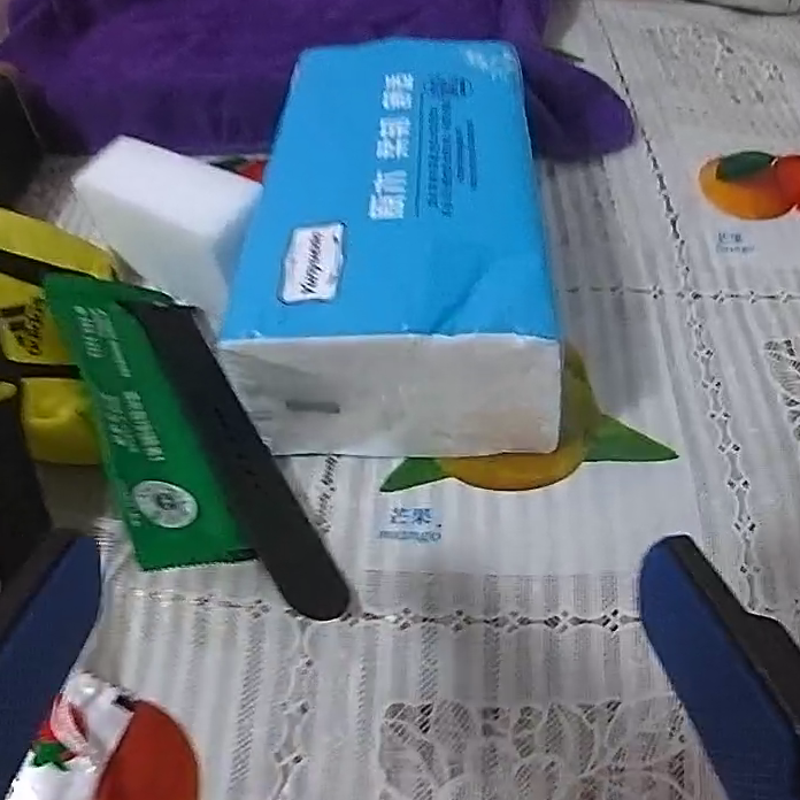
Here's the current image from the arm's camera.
Input: Which sits further from the lens, the blue tissue pack at pixel 395,306 or the purple towel at pixel 178,52?
A. the blue tissue pack B. the purple towel
Output: B
Input: Looking at the picture, what's the actual width of the blue tissue pack at pixel 395,306?
A. 84 mm B. 155 mm
Output: A
Input: How far apart are the purple towel at pixel 178,52 and the green packet at pixel 171,504 in real space, point to point?
A. 320 mm B. 530 mm
Output: A
